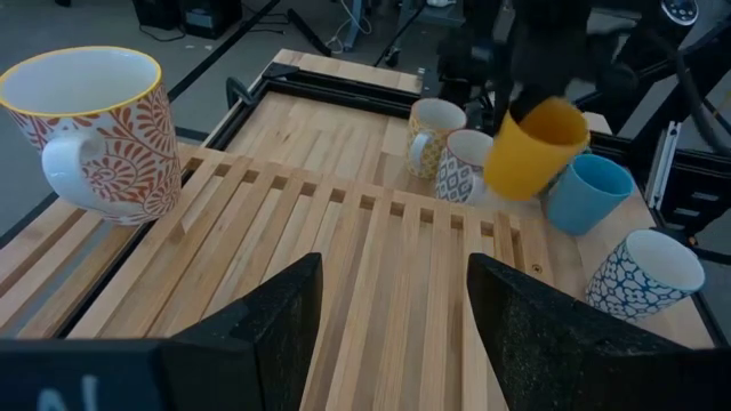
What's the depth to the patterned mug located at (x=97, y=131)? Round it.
21 centimetres
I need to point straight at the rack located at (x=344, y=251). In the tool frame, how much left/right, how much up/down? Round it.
left by 3 centimetres, down by 7 centimetres
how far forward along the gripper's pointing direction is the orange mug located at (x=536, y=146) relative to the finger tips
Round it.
27 centimetres
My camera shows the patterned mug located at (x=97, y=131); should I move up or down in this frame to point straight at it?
up
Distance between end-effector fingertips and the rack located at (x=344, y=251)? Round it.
18 centimetres
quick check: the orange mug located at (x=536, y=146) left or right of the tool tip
right
